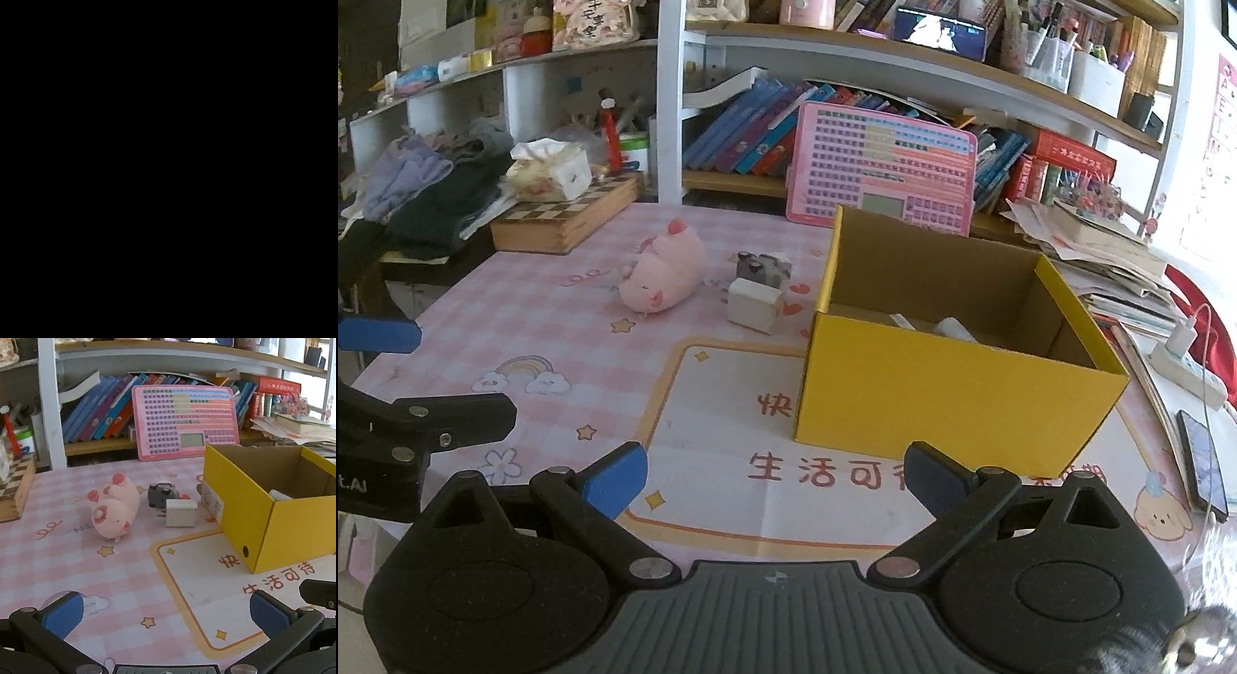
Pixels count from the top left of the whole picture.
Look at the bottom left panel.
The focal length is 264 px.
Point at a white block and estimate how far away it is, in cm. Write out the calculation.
Location: (181, 514)
Edges: (166, 513), (196, 513)
Span in pixels = 196 - 166 = 30 px
True span ≈ 5.1 cm
Depth = focal length · true span / span in pixels = 264 · 5.1 / 30 = 44.9 cm
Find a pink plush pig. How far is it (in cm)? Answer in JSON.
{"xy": [115, 508], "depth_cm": 38.9}
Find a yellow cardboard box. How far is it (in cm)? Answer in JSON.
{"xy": [307, 529], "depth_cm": 33.6}
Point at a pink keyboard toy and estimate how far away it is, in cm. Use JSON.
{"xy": [185, 422], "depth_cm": 71.5}
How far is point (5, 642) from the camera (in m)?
0.08
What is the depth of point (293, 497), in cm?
56.0
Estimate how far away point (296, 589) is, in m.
0.33
